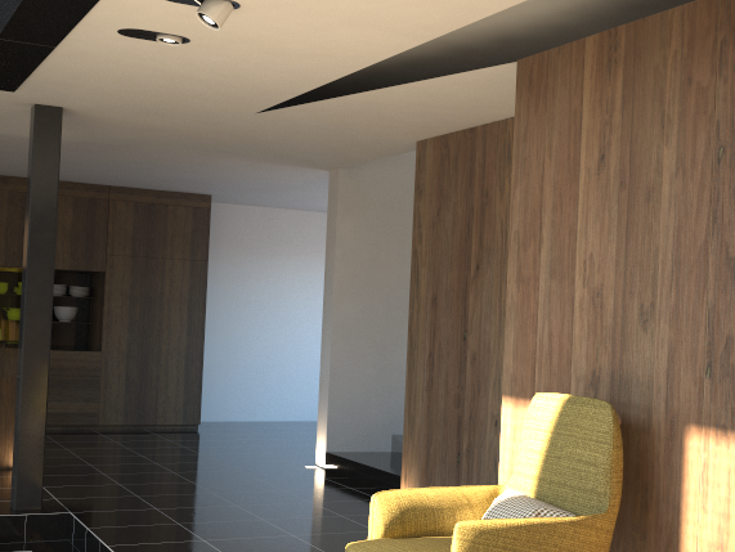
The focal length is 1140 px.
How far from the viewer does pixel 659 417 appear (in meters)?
4.48

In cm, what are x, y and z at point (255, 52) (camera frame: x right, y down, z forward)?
(-56, -113, 585)

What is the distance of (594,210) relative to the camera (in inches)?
196

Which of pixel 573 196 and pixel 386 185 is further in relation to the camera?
pixel 386 185

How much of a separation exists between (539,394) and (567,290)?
1.78 feet

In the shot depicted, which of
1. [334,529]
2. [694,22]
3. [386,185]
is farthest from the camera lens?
[386,185]

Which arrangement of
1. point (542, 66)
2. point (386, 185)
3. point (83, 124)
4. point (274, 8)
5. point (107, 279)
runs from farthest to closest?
point (107, 279) → point (386, 185) → point (83, 124) → point (542, 66) → point (274, 8)

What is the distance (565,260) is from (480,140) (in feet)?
8.43

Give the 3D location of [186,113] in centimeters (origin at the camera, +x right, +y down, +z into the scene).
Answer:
(-121, -109, 784)

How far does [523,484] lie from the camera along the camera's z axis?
4.76m

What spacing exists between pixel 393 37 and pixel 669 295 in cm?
184

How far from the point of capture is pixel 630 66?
4.80 meters

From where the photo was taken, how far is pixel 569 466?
177 inches

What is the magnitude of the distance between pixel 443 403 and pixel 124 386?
5986mm

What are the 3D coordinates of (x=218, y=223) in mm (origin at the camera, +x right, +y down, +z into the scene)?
(-1826, -647, 14275)

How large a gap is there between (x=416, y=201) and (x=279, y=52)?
278 cm

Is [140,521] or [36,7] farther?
[140,521]

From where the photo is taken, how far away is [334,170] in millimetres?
10436

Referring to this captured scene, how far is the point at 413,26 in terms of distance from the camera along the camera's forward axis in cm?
513

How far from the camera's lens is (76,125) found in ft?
28.4

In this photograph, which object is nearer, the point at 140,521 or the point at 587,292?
the point at 587,292

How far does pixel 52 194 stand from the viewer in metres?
7.82

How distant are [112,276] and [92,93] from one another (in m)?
5.80
